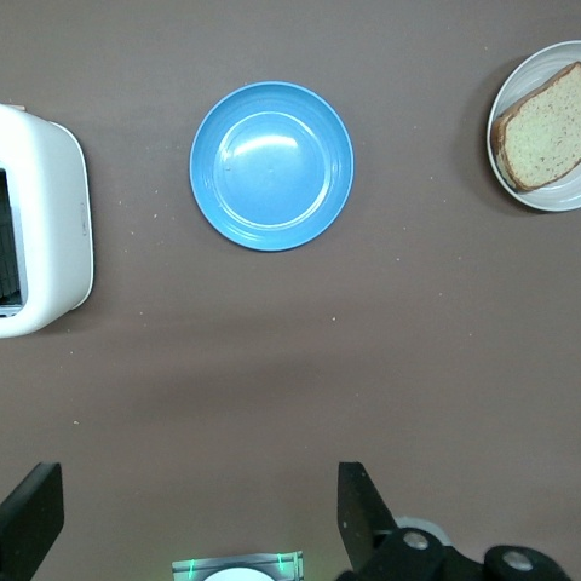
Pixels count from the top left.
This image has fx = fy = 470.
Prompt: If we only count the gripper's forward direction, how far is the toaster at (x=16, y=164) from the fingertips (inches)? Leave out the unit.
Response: 10.8

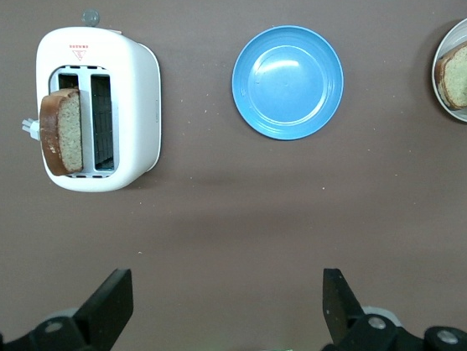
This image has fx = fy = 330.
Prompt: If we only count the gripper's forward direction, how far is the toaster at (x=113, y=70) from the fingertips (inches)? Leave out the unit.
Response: 10.7

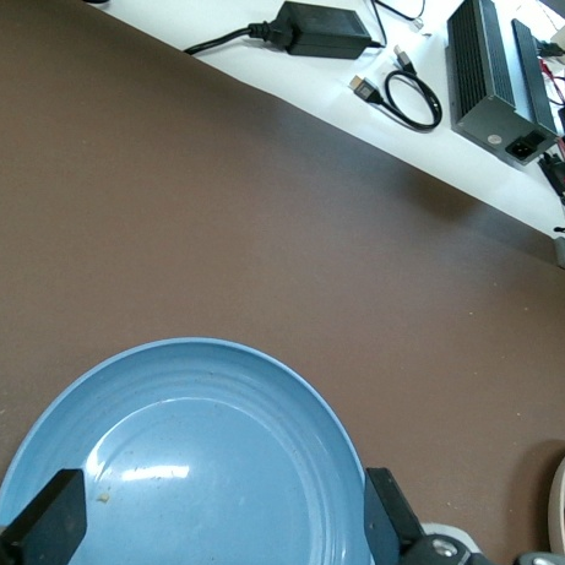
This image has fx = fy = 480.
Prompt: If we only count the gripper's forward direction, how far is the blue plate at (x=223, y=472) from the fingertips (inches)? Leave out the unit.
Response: 4.1

